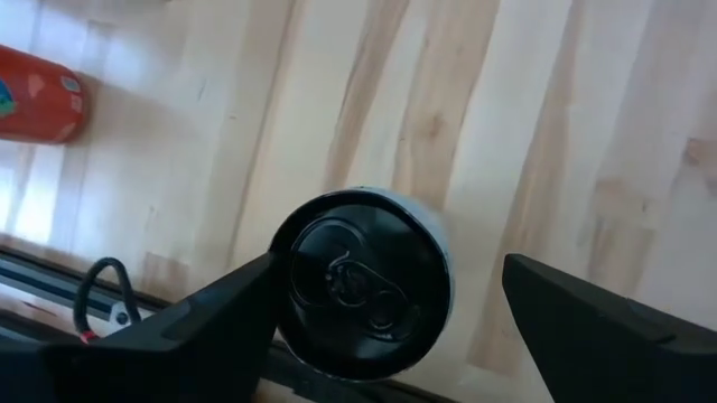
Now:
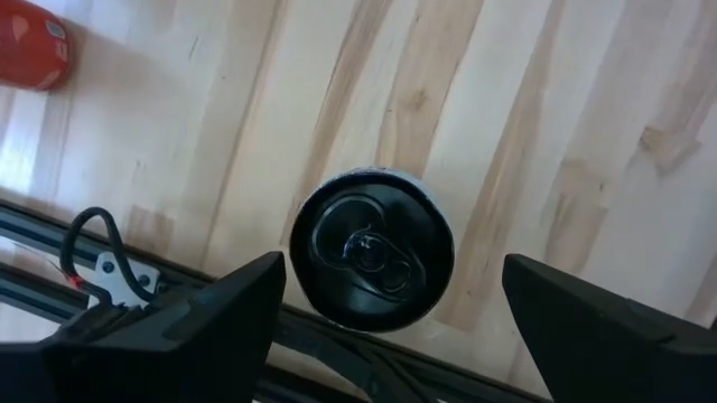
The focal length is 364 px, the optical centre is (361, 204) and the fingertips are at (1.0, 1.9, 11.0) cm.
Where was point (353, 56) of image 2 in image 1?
[362, 86]
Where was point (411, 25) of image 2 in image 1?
[421, 50]
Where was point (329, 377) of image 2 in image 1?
out of view
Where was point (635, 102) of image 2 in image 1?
[674, 113]
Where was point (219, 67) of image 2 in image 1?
[227, 107]
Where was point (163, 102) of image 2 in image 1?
[174, 146]
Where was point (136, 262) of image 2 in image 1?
[147, 311]
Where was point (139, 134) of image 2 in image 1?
[152, 180]
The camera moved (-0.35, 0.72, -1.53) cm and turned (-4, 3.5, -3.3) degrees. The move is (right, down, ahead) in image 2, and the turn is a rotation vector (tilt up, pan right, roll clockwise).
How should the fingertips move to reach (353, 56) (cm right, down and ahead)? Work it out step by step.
Match in image 1: (362, 86)
Lens distortion: small
With the camera's turn undone = (362, 86) rotated by (4, -3.5, 3.3) degrees = (347, 57)
Parallax in x = 347 - 353 = -6 px, too small to triangulate
Depth by eye: about 26.3 cm
Right of the camera = (x - centre x) * depth / focal length = (353 - 361) * 26.3 / 364 = -0.6 cm
Down from the camera = (y - centre y) * depth / focal length = (56 - 204) * 26.3 / 364 = -10.7 cm
From the fingertips = (right, down, depth) - fingertips = (-0.6, -10.7, 26.3) - (1.0, 1.9, 11.0) = (-1.6, -12.6, 15.3) cm
Would the fingertips close on that exact spot? no
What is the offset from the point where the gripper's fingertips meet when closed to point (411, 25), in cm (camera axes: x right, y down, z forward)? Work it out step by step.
Match in image 1: (421, 50)
Lens distortion: small
With the camera's turn undone = (421, 50) rotated by (4, -3.5, 3.3) degrees = (410, 24)
Parallax in x = 410 - 411 = -1 px, too small to triangulate
Depth by eye: about 25.7 cm
Right of the camera: about 3.6 cm
Down from the camera: about -12.8 cm
From the fingertips = (right, down, depth) - fingertips = (3.6, -12.8, 25.7) - (1.0, 1.9, 11.0) = (2.6, -14.7, 14.7) cm
Would the fingertips close on that exact spot? no
